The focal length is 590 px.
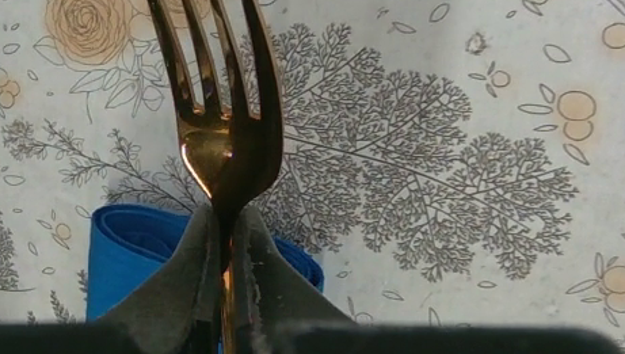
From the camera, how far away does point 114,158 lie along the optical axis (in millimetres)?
233

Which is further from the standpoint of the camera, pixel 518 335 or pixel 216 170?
pixel 216 170

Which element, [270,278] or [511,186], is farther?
[511,186]

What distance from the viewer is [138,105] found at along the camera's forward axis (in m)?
0.226

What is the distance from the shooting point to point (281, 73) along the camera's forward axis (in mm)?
213

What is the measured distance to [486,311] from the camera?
22.0 cm

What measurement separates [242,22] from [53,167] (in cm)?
10.4

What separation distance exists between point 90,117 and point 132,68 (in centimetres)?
2.8

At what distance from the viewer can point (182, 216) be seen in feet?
0.745

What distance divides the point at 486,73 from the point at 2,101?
0.635 feet

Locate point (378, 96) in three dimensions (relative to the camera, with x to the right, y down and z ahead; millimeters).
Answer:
(22, -28, 209)

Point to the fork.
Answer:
[221,109]

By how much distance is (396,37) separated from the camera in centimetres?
20.4

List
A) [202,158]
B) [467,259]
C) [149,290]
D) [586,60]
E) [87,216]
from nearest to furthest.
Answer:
[149,290]
[202,158]
[586,60]
[467,259]
[87,216]

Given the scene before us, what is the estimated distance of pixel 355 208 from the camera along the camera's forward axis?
0.220 m

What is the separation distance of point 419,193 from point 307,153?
42 mm

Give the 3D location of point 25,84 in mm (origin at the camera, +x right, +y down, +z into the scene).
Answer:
(-122, -39, 233)

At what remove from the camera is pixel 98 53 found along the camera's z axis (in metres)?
0.224
